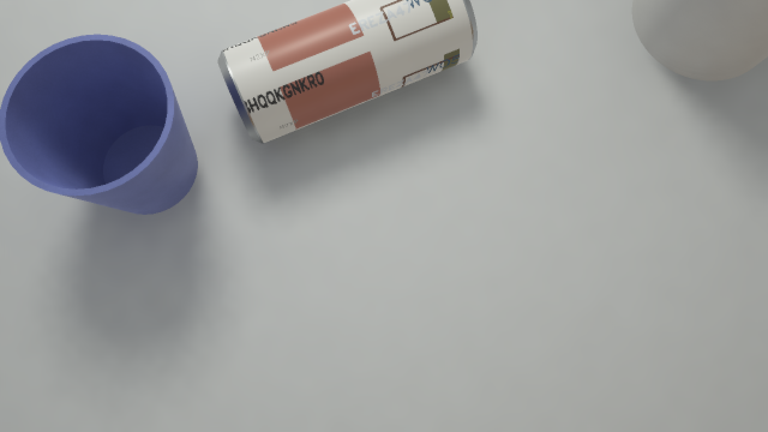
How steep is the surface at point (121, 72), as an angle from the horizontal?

approx. 81 degrees

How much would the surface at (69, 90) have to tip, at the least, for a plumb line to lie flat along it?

approx. 9 degrees

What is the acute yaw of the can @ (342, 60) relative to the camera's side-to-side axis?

approx. 24 degrees

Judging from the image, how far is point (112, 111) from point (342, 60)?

approx. 13.0 centimetres

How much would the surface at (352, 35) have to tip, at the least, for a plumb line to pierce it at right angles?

approx. 9 degrees

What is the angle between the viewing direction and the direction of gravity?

approx. 15 degrees

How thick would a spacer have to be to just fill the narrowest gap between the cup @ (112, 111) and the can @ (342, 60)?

approx. 2.5 centimetres

